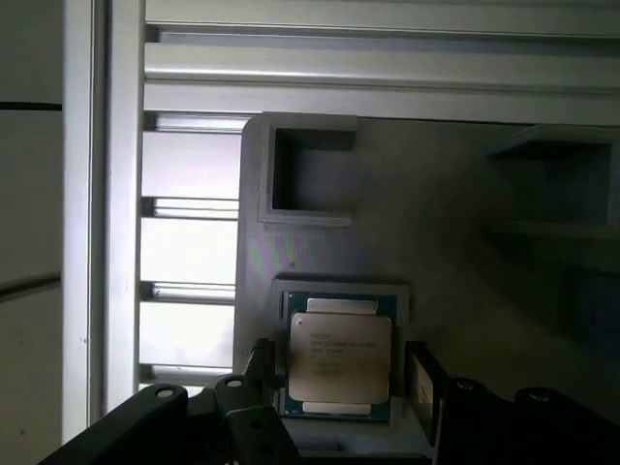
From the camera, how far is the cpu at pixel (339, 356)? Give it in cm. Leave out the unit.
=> 15.7
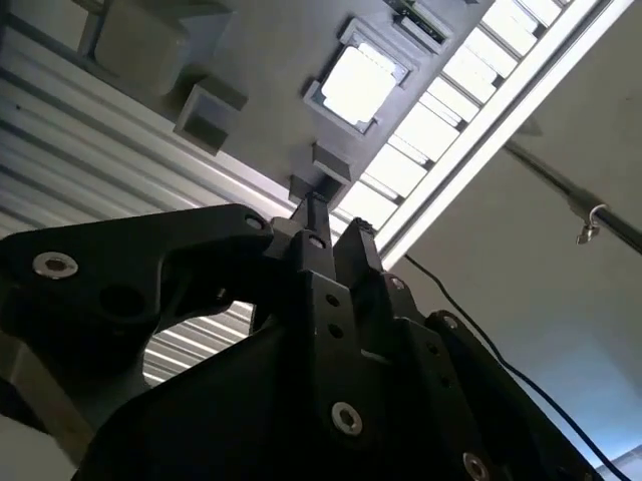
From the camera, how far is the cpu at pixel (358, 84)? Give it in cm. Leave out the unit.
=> 27.8
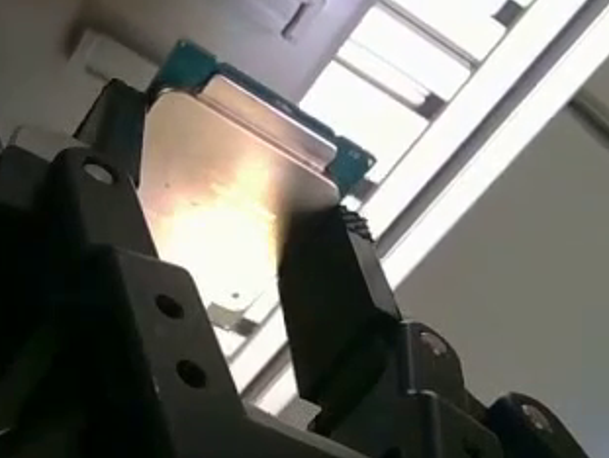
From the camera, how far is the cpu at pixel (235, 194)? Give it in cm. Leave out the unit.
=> 14.8
